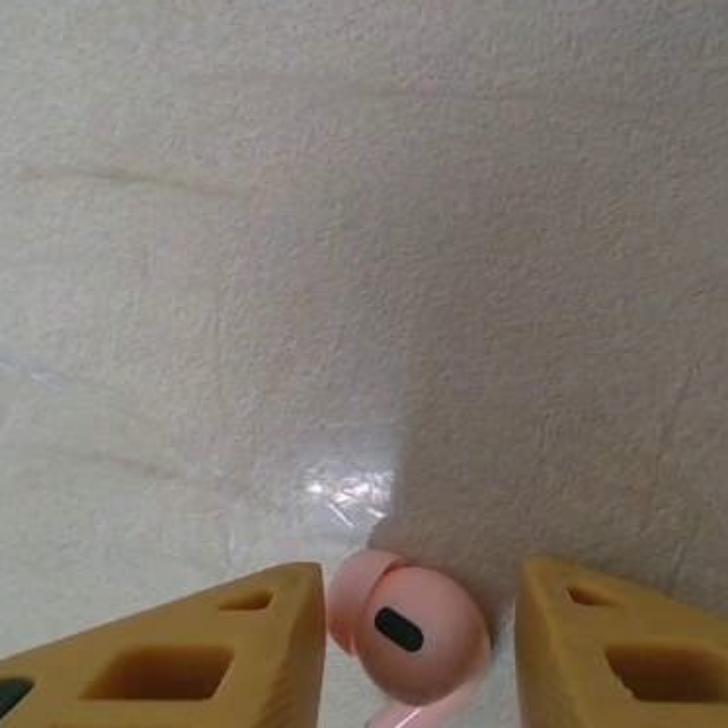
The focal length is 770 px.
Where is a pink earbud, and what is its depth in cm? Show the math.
Position in the image: (414, 629)
Endpoints: (360, 660), (480, 620)
Size in pixels = √((480 − 360)² + (660 − 620)²) = 126 px
True size ≈ 1.5 cm
Distance = focal length × true size ÷ size in pixels = 770 × 1.5 ÷ 126 = 9.2 cm
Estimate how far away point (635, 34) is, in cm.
7.3
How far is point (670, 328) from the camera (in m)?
0.079
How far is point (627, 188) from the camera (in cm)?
7.7
